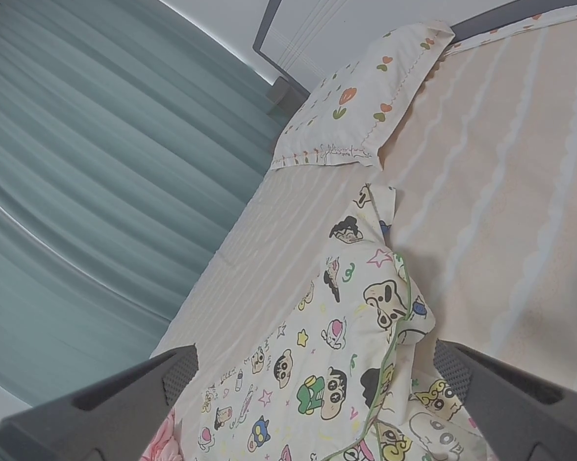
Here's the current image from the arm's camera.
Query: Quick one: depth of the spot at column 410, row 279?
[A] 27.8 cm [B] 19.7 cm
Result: B
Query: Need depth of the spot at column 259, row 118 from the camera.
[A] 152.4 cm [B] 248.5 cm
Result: A
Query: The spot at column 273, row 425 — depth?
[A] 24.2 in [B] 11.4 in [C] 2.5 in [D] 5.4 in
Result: B
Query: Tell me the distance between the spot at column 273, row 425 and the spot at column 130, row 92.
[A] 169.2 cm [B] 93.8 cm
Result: A
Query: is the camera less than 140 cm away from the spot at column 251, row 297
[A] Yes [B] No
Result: A
